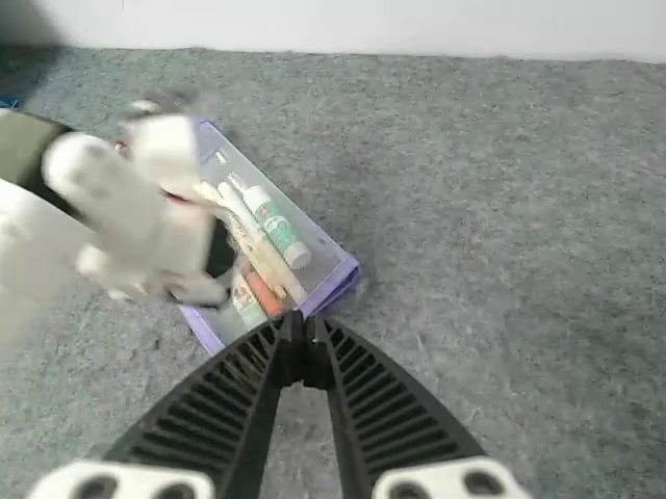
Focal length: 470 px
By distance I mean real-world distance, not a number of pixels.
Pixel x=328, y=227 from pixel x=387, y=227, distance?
4.9 centimeters.
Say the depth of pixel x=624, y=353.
31.2 centimeters.
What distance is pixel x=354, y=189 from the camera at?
40.4 centimeters.
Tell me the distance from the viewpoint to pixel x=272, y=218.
38.1 centimeters.
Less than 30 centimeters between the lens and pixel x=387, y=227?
No.
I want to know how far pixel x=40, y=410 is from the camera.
35.4 centimeters.
